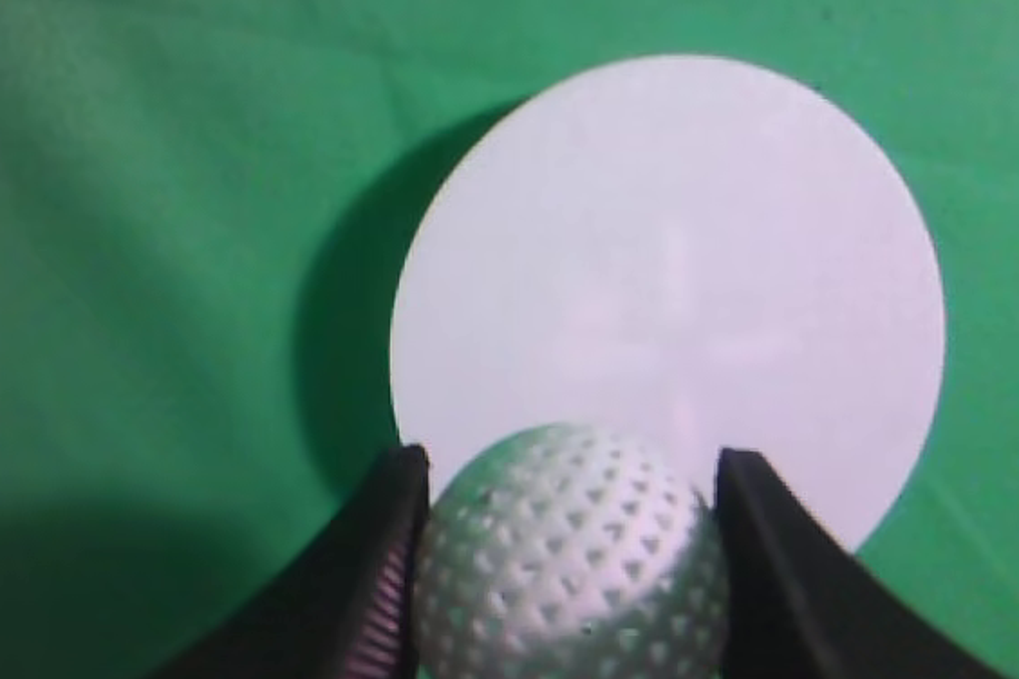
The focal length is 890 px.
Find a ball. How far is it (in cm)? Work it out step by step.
Pixel: (571, 584)
Edges: (418, 587), (725, 587)
Size in the image = 725 - 418 = 307 px
Actual size ≈ 3.4 cm
Distance = focal length · actual size / size in the image = 890 · 3.4 / 307 = 9.9 cm
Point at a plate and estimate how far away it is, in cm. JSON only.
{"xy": [707, 264], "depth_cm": 18.9}
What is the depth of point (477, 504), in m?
0.099
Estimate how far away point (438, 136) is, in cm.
19.2
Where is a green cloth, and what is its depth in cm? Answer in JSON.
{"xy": [147, 156], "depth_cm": 19.0}
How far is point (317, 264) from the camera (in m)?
0.192
